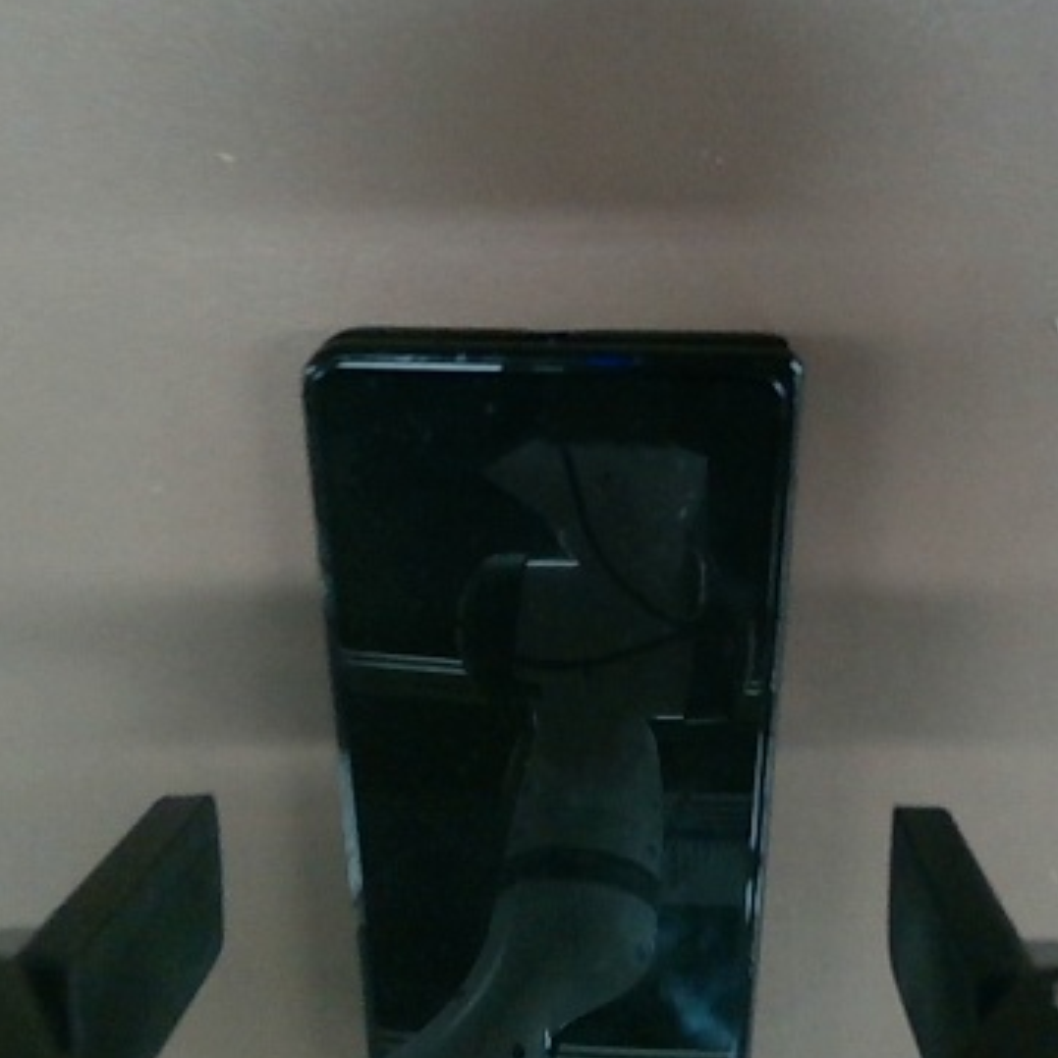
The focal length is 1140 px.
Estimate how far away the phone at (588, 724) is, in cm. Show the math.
Real size ≈ 7.0 cm
Edge pixels: (337, 724), (773, 724)
Size in pixels = 773 - 337 = 436 px
Distance from the camera = focal length * real size / size in pixels = 1140 * 7.0 / 436 = 18.3 cm
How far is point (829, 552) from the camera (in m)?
0.18
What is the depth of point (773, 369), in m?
0.16
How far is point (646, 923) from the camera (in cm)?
19.5
